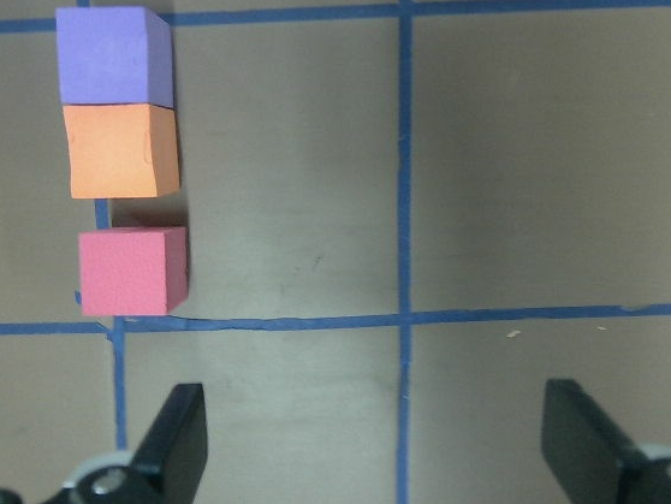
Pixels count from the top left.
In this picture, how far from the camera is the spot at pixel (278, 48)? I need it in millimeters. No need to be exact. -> 420 millimeters.
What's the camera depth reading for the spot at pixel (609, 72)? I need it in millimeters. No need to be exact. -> 425 millimeters.
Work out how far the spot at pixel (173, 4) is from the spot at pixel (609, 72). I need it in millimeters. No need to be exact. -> 329 millimeters.
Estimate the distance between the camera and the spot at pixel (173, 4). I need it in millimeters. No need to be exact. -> 413 millimeters.
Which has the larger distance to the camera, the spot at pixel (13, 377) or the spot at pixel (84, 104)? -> The spot at pixel (13, 377).
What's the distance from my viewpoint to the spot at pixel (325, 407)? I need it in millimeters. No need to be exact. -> 471 millimeters.
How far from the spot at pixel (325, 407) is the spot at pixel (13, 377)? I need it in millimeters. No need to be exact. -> 260 millimeters.
